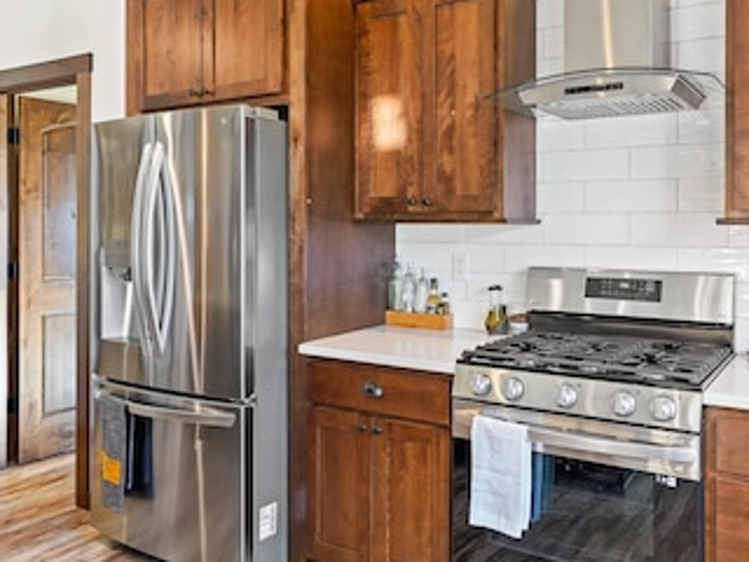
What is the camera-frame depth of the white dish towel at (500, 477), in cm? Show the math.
Edges: (502, 419), (501, 534)
Actual size parallel to the image plane ~ 34.5 cm
Apparent size = sqrt((502 - 501)**2 + (534 - 419)**2) = 115 px
Focal length ~ 720 px
Depth = focal length * actual size / apparent size = 720 * 34.5 / 115 = 216.0 cm
